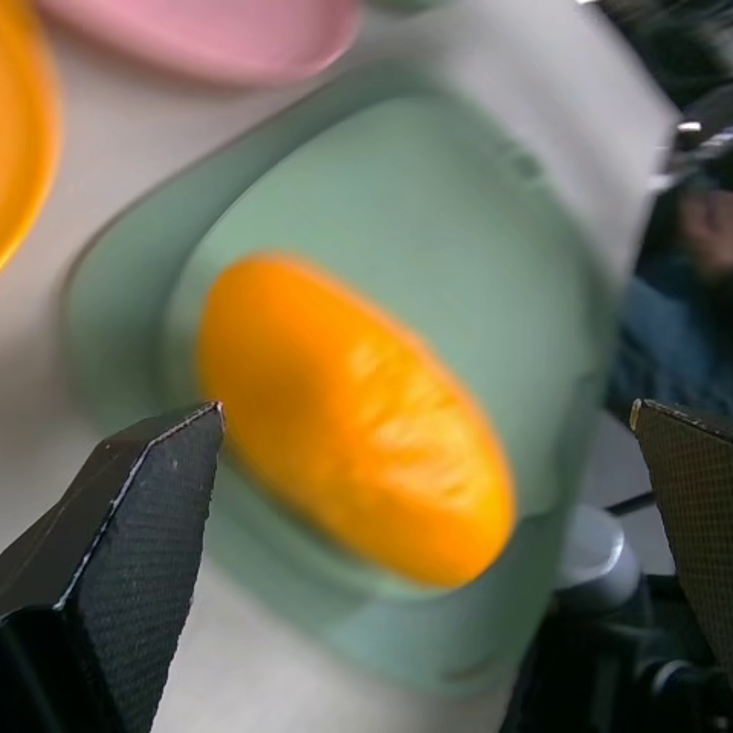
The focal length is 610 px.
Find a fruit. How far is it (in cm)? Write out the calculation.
Location: (350, 423)
Edges: (204, 315), (508, 535)
Size in the image = sqrt((508 - 204)**2 + (535 - 315)**2) = 375 px
True size ~ 9.8 cm
Depth = focal length * true size / size in the image = 610 * 9.8 / 375 = 15.9 cm
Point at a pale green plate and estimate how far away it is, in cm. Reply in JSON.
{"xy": [411, 199], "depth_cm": 28.3}
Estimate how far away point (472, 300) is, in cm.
28.1
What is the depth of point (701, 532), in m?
0.08
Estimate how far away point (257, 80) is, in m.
0.25
